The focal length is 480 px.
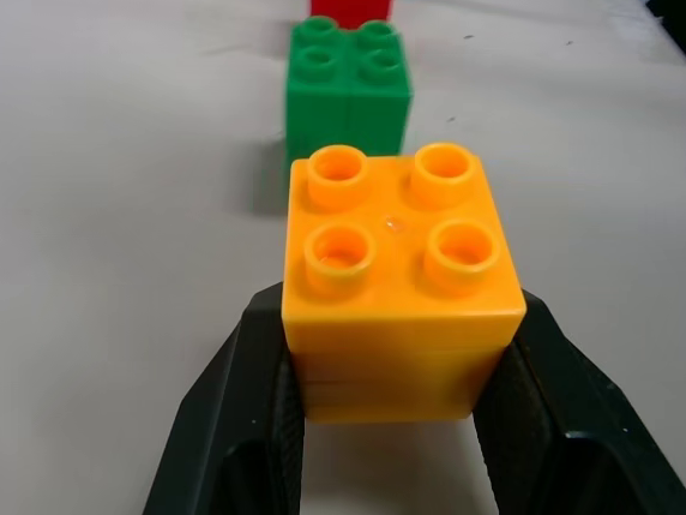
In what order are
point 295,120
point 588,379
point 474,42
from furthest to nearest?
point 474,42 > point 295,120 > point 588,379

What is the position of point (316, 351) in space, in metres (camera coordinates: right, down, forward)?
(-0.004, 0.014, 0.070)

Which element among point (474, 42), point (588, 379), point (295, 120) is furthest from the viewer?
point (474, 42)

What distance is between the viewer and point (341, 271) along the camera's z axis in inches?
2.53

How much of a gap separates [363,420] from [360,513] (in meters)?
0.015

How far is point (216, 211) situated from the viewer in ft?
0.442

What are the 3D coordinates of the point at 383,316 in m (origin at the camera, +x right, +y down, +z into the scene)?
(0.005, 0.008, 0.065)

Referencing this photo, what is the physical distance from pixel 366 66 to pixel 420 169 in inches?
2.22

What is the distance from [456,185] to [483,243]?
0.011 meters

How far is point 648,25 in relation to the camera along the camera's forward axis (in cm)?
23.5

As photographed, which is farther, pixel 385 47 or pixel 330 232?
pixel 385 47

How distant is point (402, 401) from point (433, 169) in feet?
0.131

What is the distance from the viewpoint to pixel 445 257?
72 mm

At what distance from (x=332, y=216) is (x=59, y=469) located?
0.071m

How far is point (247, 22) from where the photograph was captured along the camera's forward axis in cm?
20.6

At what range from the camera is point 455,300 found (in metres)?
0.066

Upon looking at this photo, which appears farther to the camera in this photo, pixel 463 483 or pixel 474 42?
pixel 474 42

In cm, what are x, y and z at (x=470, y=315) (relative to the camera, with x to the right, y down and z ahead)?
(1.8, 0.8, 6.5)

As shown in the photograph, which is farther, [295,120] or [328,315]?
[295,120]

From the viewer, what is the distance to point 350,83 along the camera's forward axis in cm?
12.2

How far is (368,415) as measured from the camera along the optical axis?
8.4cm

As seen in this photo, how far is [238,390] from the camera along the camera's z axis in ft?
0.204
